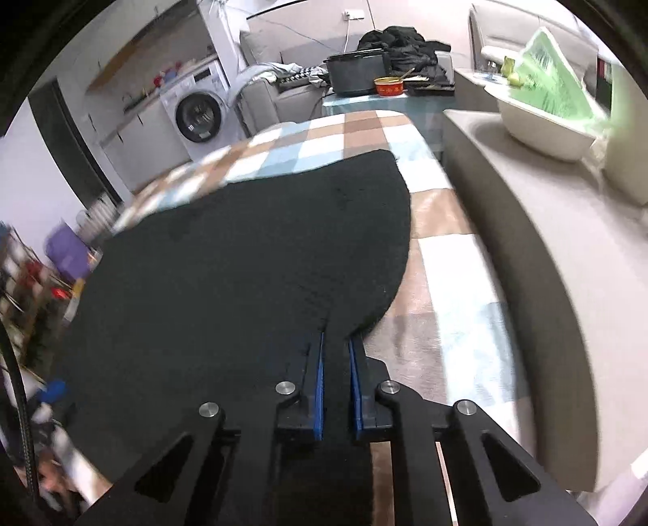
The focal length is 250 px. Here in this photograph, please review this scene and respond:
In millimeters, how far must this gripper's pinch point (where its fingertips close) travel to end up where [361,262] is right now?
60

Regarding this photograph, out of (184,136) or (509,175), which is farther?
(184,136)

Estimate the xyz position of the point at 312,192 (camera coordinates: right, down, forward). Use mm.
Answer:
(-20, -82, 222)

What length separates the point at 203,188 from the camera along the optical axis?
38.6cm

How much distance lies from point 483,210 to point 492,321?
104 millimetres

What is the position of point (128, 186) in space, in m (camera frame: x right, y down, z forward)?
(-2.911, -1.338, 2.444)

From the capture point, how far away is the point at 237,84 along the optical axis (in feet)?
4.86

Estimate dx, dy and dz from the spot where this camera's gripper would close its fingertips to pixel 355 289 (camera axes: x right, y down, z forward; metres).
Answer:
(0.012, -0.031, 0.018)

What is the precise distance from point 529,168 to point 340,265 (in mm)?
179

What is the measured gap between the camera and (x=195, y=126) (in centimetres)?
190.3

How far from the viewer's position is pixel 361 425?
0.215ft

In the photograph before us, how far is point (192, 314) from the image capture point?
0.546 feet

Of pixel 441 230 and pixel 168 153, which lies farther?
pixel 168 153

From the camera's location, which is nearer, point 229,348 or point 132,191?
point 229,348

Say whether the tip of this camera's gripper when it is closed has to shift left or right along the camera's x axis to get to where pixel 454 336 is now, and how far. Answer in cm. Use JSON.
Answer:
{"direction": "right", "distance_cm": 6.7}

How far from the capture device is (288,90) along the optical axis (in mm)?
1641

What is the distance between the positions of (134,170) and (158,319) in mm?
3596

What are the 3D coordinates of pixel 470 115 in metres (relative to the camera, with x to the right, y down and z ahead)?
(0.170, -0.206, 0.223)

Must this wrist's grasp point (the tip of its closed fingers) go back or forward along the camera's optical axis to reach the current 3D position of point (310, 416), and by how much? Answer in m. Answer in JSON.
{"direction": "back", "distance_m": 0.063}

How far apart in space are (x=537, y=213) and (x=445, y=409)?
5.18 inches

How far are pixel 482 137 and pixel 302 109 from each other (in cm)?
198.9

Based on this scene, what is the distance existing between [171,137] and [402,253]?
10.171 ft

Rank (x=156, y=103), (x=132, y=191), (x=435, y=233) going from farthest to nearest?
(x=132, y=191) > (x=156, y=103) > (x=435, y=233)

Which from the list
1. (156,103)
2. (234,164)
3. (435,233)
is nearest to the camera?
(435,233)

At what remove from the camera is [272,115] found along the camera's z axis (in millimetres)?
1710

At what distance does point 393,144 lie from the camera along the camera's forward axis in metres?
0.31

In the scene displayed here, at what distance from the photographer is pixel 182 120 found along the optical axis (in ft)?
5.89
